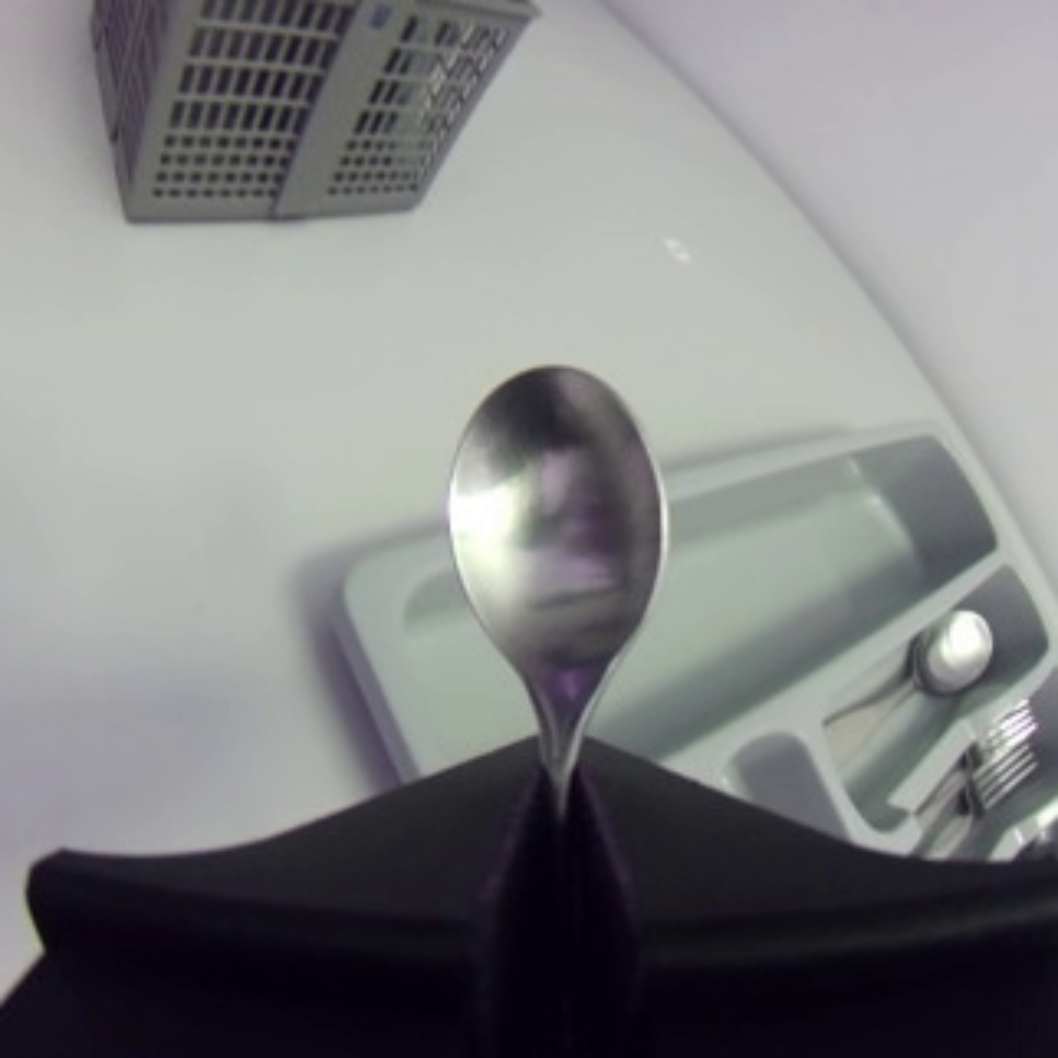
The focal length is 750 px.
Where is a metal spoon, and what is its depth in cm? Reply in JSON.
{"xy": [556, 510], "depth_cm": 9.2}
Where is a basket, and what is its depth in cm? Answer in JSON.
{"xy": [287, 103], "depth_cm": 22.9}
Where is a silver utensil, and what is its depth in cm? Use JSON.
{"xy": [951, 652], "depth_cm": 35.8}
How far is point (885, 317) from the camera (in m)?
0.625
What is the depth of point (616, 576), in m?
0.091
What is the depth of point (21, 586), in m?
0.167
